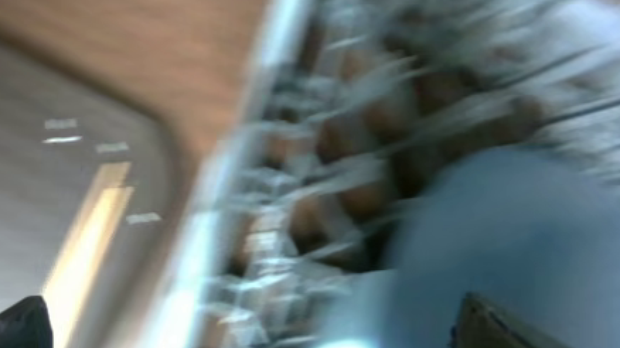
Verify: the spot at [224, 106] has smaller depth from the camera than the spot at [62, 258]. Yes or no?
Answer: no
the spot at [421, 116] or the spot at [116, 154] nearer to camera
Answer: the spot at [116, 154]
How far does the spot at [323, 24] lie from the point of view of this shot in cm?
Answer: 30.7 cm
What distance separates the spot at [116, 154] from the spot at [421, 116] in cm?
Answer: 19.7 cm
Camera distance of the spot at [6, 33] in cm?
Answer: 26.5 cm
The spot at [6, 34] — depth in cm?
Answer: 26.5 cm
